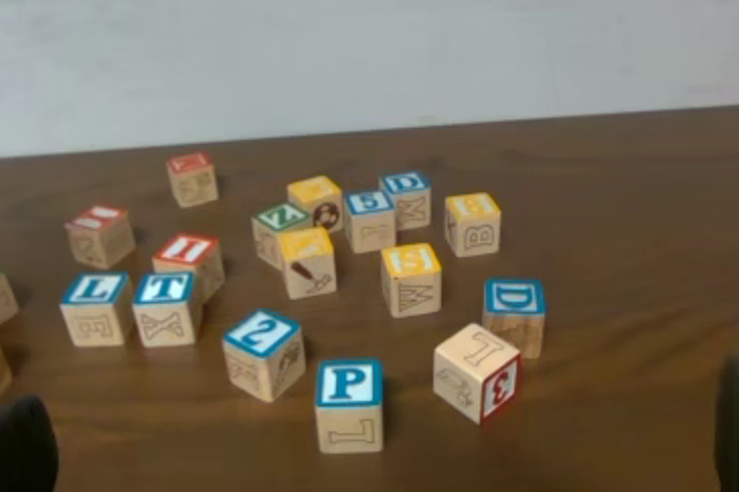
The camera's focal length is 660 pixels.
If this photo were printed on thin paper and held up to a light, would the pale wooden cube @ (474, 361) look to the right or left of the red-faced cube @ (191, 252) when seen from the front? right
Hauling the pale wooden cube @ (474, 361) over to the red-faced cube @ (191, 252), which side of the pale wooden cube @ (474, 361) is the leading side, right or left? left
